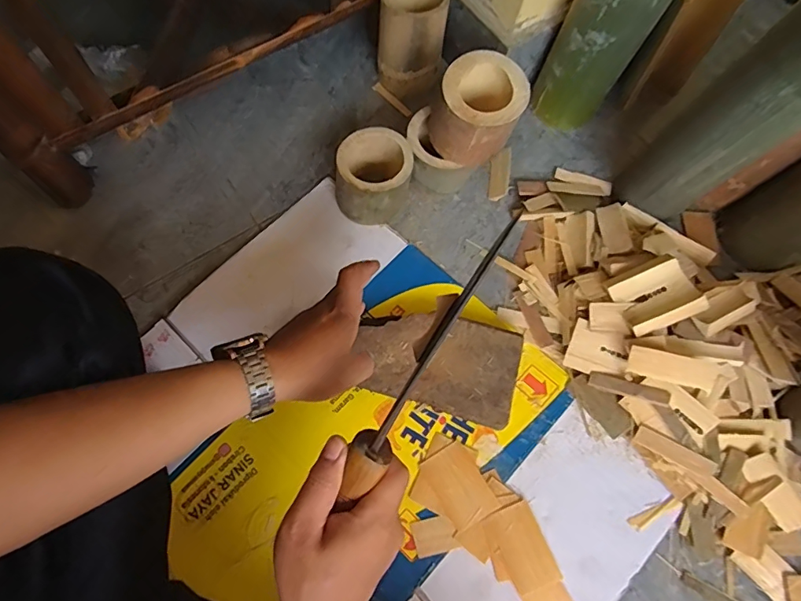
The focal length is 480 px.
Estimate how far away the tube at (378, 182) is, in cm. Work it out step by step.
Endpoints: (373, 127), (373, 226)
Actual size ≈ 12.2 cm
Apparent size = 226 - 127 = 99 px
Distance = focal length * actual size / apparent size = 480 * 12.2 / 99 = 59.2 cm
